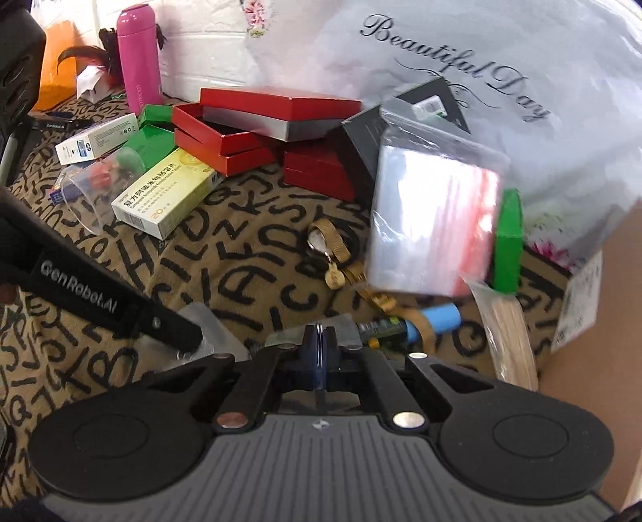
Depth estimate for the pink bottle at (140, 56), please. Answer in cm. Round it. Roughly 31 cm.
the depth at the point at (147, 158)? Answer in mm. 256 mm or so.
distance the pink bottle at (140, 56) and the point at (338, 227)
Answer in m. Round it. Close to 0.41 m.
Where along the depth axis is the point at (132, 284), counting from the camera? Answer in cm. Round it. About 20 cm from the camera.
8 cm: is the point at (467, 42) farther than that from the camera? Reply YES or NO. YES
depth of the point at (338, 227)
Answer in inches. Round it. It's 9 in away.
